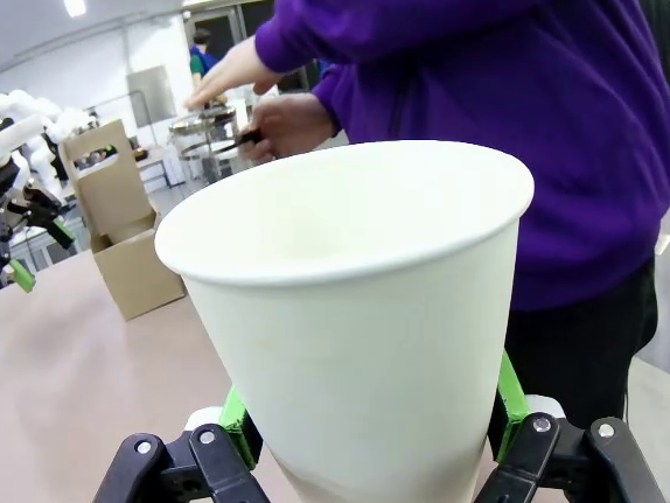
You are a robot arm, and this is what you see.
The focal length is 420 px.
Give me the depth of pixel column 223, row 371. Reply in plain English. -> Roughly 0.34 m from the viewpoint.
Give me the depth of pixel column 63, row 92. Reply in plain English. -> Roughly 4.68 m from the viewpoint.
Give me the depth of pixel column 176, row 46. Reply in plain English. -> Roughly 5.28 m from the viewpoint.
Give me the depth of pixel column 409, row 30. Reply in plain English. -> Roughly 0.27 m from the viewpoint.
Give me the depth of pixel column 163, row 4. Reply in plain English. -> Roughly 4.73 m from the viewpoint.
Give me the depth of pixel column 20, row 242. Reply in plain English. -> Roughly 1.64 m from the viewpoint.
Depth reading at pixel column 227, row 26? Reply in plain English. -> Somewhere near 5.47 m.
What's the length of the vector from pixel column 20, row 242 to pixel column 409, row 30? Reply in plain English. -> I'd say 2.09 m.
